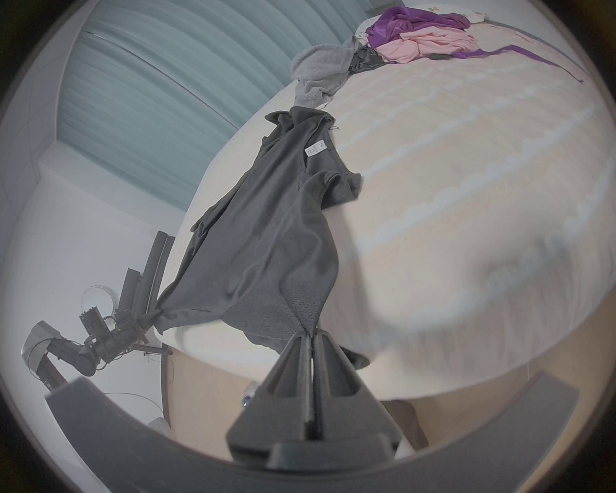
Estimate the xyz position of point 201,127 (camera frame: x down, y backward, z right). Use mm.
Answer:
(-1170, -1241, -1041)

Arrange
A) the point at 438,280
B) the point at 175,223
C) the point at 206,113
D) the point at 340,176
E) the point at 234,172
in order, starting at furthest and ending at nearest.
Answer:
the point at 175,223 → the point at 206,113 → the point at 234,172 → the point at 340,176 → the point at 438,280

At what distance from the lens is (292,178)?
244 mm

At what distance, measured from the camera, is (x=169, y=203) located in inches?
80.27

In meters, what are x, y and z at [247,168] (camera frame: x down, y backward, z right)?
(-0.224, -0.432, -0.171)

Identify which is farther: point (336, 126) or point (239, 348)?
point (336, 126)

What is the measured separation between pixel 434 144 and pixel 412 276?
13.6cm

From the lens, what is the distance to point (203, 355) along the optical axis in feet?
0.815

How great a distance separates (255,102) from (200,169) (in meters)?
1.033

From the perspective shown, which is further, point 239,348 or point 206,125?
point 206,125

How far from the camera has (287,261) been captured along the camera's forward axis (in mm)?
155

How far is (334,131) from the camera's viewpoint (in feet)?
0.783

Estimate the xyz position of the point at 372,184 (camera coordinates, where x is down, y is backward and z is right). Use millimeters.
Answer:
(-64, -159, 67)

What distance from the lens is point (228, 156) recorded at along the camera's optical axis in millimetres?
755

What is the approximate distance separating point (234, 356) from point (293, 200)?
0.767 feet

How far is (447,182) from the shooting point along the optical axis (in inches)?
4.31

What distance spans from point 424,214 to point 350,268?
0.077 m

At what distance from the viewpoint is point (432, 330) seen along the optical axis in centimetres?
8.7

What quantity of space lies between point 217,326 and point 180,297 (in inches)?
6.51

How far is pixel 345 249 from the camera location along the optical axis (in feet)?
0.499

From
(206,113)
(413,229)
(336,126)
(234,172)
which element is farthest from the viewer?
(206,113)

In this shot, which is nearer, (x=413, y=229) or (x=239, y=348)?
(x=413, y=229)

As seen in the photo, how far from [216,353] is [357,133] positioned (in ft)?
1.317
